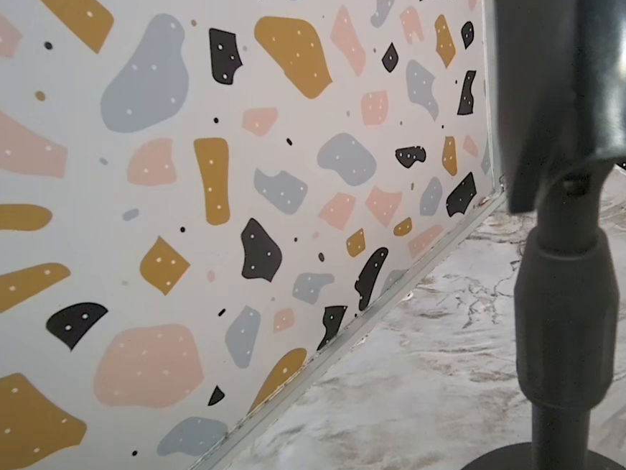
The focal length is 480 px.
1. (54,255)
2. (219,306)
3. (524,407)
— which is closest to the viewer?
(524,407)

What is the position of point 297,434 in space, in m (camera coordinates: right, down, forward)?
(-0.006, 0.105, 0.275)

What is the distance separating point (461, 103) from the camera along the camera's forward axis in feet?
1.55

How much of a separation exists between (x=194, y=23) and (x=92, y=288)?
14.7 cm

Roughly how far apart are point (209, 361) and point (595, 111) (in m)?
0.31

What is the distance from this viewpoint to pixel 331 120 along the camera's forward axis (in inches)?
14.60

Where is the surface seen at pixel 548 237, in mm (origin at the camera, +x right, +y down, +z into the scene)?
(51, 0, 97)

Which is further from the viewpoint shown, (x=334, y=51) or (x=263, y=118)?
(x=334, y=51)

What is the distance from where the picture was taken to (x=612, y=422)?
216 mm

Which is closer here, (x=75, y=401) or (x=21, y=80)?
(x=21, y=80)

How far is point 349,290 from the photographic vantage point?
0.41 meters

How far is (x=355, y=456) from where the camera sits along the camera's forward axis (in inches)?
9.90

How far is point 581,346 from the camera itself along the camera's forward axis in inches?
3.92

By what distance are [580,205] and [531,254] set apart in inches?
0.61

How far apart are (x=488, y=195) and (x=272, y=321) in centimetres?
30.4

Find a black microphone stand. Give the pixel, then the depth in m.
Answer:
(566, 300), 0.097 m

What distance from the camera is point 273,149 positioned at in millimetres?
344

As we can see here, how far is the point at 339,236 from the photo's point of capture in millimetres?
394
